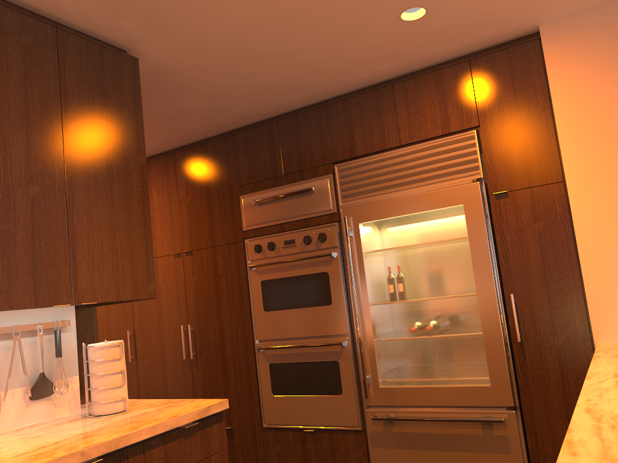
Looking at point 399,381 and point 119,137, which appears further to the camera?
point 399,381

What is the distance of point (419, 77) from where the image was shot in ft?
10.6

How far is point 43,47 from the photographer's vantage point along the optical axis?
2.18 meters

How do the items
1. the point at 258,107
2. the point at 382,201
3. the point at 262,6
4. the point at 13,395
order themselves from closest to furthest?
the point at 13,395
the point at 262,6
the point at 382,201
the point at 258,107

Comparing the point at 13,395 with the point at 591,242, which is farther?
the point at 591,242

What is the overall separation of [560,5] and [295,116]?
1709mm

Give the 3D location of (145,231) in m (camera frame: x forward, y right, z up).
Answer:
(2.49, -0.76, 0.00)

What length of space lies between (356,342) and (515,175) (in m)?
1.37

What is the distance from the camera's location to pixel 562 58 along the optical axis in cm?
279

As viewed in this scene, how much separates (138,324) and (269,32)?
8.92 feet

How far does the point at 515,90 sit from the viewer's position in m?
2.94

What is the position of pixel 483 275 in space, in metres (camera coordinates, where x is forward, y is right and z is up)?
(2.95, 0.96, -0.24)

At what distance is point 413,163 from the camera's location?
321 centimetres

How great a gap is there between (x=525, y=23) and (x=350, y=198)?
4.54ft

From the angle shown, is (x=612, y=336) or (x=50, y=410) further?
(x=612, y=336)

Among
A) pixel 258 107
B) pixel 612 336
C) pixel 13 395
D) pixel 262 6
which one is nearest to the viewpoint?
pixel 13 395

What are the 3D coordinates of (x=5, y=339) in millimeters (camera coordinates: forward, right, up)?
(2165, -1229, -436)

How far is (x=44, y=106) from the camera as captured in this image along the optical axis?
7.03 feet

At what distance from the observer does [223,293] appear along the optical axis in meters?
3.91

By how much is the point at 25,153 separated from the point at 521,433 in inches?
107

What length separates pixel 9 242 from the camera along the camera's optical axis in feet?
6.34

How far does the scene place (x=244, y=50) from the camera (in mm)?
2762

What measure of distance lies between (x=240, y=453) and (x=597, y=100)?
3.13 meters
